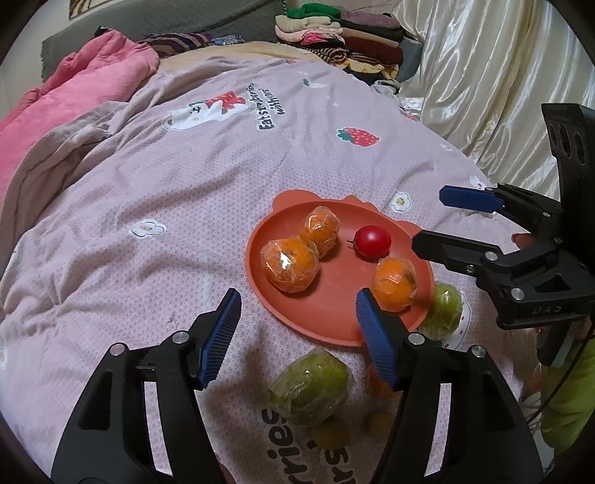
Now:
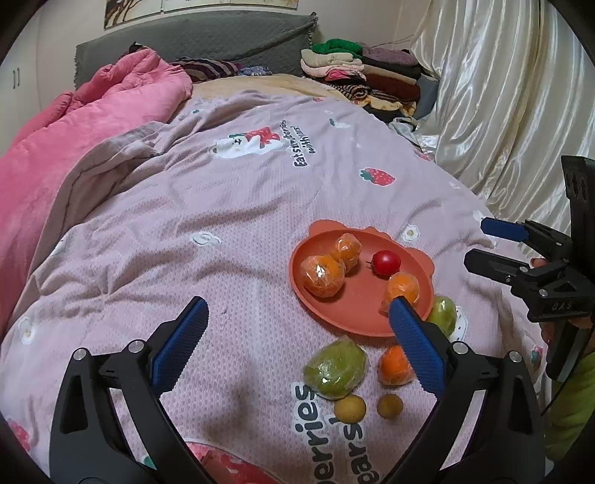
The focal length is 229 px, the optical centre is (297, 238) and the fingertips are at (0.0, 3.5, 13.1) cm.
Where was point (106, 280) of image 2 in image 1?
[55, 290]
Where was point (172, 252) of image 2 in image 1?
[110, 251]
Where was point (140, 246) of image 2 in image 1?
[77, 247]
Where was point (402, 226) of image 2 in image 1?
[390, 193]
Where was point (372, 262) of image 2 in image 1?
[354, 241]
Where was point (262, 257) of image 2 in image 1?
[214, 244]
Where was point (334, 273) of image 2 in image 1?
[302, 262]
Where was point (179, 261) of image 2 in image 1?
[119, 260]
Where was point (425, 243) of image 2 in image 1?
[419, 214]
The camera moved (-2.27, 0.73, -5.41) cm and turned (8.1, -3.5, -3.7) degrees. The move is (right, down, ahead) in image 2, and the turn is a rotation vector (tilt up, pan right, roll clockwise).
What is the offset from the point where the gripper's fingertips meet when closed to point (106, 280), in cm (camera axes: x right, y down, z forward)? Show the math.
In image 1: (55, 290)
Lens distortion: too large to triangulate
Estimated depth ≈ 17.8 cm
Right of the camera ≈ -20.3 cm
Down from the camera ≈ 4.6 cm
Offset = (right, down, depth) - fingertips = (-20.3, 4.6, 17.8) - (0.0, 3.5, 13.1) = (-20.3, 1.1, 4.7) cm
Between the fingers? no
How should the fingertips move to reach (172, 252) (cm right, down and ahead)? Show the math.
In image 1: (110, 251)
Lens distortion: too large to triangulate
Estimated depth ≈ 21.0 cm
Right of the camera ≈ -12.8 cm
Down from the camera ≈ 1.5 cm
Offset = (right, down, depth) - fingertips = (-12.8, 1.5, 21.0) - (0.0, 3.5, 13.1) = (-12.8, -2.0, 7.9) cm
Between the fingers? no
